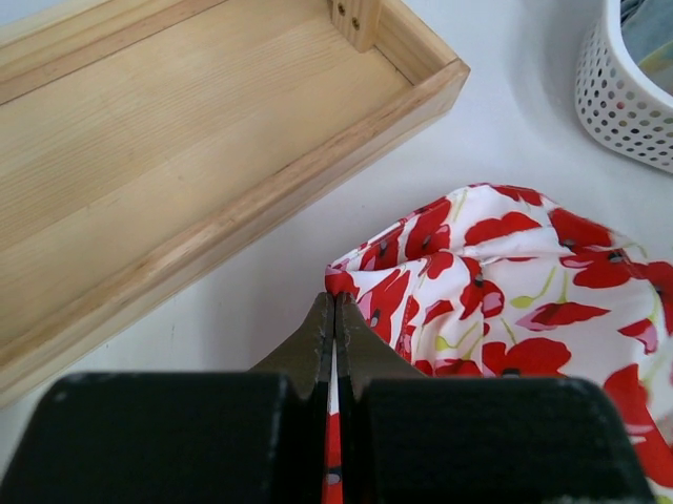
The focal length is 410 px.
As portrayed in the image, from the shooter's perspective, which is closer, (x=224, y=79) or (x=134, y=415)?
(x=134, y=415)

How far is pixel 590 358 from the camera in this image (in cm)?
24.4

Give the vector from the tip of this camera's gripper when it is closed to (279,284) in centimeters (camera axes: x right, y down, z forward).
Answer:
(-4.4, 0.4, 16.2)

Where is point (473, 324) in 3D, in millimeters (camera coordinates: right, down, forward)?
(89, 46, 273)

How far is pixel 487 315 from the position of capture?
274mm

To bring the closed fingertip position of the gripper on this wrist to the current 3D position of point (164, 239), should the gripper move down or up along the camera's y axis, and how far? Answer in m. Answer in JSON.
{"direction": "up", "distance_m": 0.029}

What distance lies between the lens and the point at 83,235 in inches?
11.95

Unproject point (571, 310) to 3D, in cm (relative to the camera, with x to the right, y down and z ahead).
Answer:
(14.7, 3.5, 25.9)

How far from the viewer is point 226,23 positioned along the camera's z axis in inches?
15.05

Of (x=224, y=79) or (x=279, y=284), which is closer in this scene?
(x=279, y=284)

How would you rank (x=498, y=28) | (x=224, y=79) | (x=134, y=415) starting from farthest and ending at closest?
(x=498, y=28)
(x=224, y=79)
(x=134, y=415)

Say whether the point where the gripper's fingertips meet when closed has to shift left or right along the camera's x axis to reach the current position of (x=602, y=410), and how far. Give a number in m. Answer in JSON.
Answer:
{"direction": "right", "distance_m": 0.023}

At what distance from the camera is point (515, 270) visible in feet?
0.907

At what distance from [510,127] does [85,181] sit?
0.370 m

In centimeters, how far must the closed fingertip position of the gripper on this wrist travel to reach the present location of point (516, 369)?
16.3

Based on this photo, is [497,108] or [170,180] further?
[497,108]

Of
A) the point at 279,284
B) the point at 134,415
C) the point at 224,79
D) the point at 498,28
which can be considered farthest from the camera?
the point at 498,28

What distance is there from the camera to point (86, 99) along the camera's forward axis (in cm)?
34.1

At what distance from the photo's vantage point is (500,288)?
276mm

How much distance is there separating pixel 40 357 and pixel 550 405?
28.8 cm

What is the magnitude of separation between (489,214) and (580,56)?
0.788 ft

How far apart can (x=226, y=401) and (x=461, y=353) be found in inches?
10.14

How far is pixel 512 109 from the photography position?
1.281 feet

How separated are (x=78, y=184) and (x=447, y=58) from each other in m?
0.310

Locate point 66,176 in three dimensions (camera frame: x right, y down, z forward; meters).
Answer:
(-0.213, -0.061, 0.317)

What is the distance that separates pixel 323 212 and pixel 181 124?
14.2cm

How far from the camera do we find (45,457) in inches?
1.22
